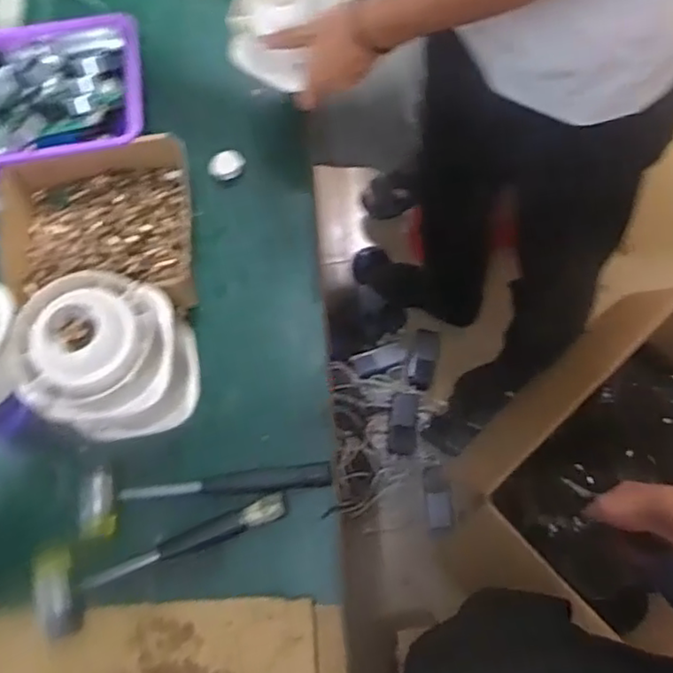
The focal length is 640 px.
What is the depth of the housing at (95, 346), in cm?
65.4
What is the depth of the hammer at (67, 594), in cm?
64.7
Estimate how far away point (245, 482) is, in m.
0.654
